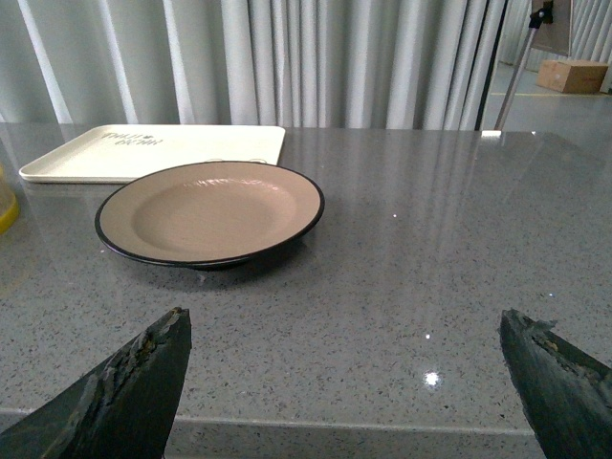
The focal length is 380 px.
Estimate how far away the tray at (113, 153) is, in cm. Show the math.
Actual size ≈ 38.2 cm
Opposite edges: (41, 157), (279, 148)
Apparent size = √((279 − 41)² + (157 − 148)²) = 238 px
Depth = focal length × actual size / apparent size = 380 × 38.2 / 238 = 61.0 cm
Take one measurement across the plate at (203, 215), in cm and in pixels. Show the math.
Actual size ≈ 21.2 cm
Opposite edges: (97, 215), (320, 215)
Apparent size = 320 − 97 = 223 px
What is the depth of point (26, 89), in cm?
81.1
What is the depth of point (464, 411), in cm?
24.0
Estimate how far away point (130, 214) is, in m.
0.379
